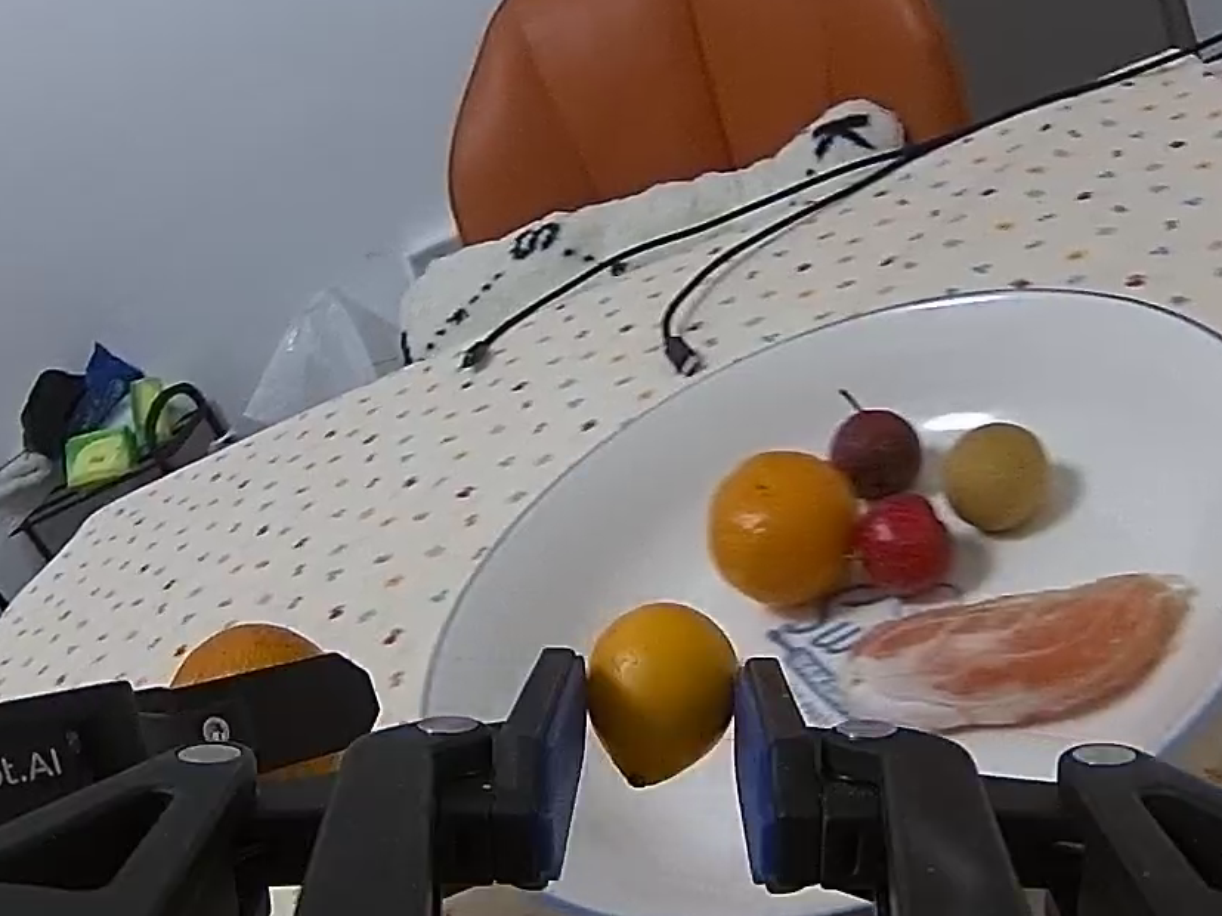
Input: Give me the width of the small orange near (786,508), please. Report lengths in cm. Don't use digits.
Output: three centimetres
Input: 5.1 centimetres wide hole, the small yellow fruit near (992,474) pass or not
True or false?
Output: true
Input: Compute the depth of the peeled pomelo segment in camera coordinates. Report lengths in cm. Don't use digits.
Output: twenty centimetres
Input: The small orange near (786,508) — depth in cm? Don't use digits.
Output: twenty-six centimetres
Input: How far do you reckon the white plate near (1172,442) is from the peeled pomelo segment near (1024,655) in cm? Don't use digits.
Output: seven centimetres
